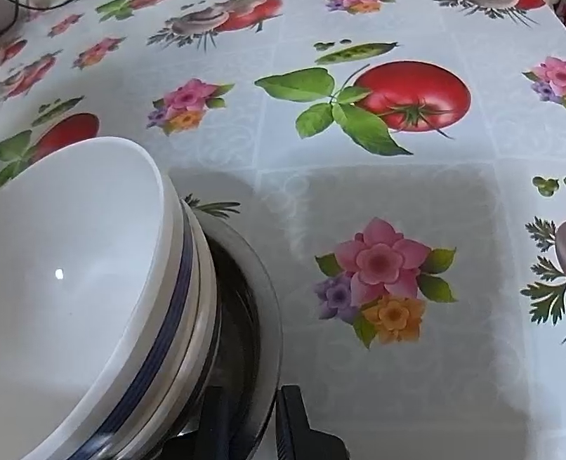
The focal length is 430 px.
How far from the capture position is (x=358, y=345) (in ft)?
0.526

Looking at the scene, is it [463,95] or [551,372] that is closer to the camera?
[551,372]

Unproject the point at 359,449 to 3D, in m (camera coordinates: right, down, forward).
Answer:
(0.029, 0.077, 0.138)

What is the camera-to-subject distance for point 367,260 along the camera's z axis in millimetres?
180

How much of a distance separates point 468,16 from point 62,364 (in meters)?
0.336

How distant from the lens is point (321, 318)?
0.170 metres

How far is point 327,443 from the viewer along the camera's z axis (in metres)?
0.087

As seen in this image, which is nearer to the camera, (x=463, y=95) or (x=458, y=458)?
(x=458, y=458)

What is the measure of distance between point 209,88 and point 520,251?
21.5cm

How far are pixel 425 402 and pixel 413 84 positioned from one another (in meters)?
0.178

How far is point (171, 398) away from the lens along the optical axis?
9.4 cm

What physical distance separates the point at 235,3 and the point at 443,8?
0.183 metres

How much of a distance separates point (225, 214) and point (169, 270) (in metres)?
0.124

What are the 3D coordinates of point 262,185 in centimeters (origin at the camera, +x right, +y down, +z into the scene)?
(-1.0, -2.3, 21.8)

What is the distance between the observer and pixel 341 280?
0.583 feet

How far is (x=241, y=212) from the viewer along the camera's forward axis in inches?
8.29

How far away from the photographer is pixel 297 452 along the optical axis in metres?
0.083

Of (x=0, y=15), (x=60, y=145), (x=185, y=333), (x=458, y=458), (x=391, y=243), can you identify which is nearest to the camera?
(x=185, y=333)

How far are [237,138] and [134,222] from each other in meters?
0.121

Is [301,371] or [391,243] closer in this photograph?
[301,371]

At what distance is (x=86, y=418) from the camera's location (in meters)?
0.075

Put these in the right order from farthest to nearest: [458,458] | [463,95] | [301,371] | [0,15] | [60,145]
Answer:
[0,15] → [60,145] → [463,95] → [301,371] → [458,458]

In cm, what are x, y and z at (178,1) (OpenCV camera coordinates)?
(-10.2, -24.1, 39.6)
